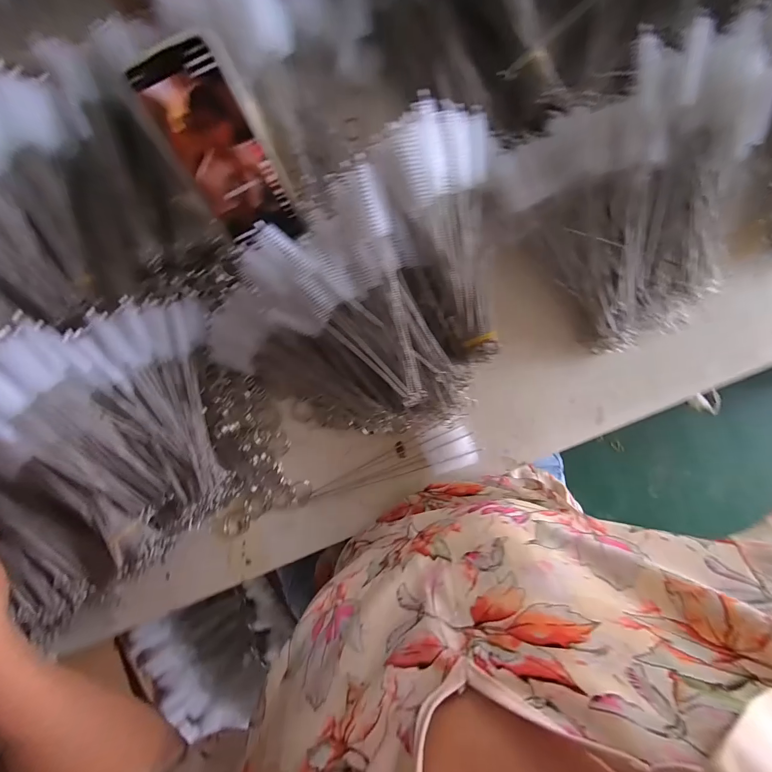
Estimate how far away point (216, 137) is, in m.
0.318
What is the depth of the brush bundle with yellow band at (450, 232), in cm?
30.8
